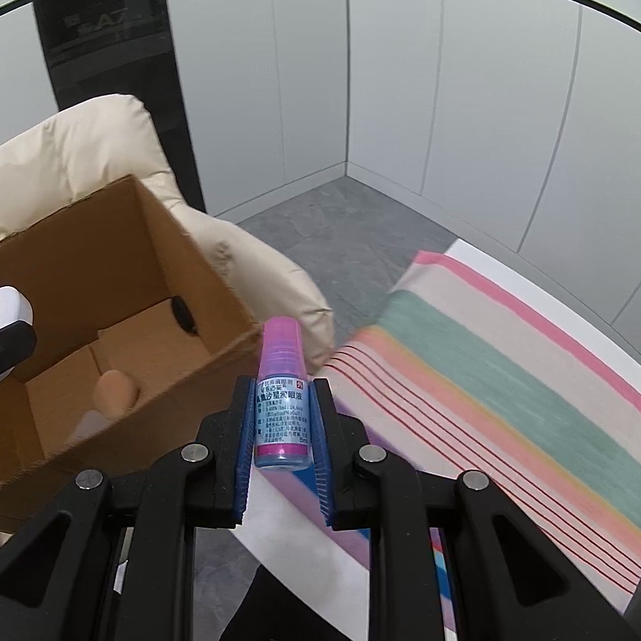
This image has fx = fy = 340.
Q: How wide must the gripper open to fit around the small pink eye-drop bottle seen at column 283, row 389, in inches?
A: Just about 0.7 inches.
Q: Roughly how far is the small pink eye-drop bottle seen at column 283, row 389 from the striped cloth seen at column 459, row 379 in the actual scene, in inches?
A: 13.0 inches
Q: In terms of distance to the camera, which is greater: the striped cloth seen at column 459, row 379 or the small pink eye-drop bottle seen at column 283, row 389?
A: It would be the striped cloth.
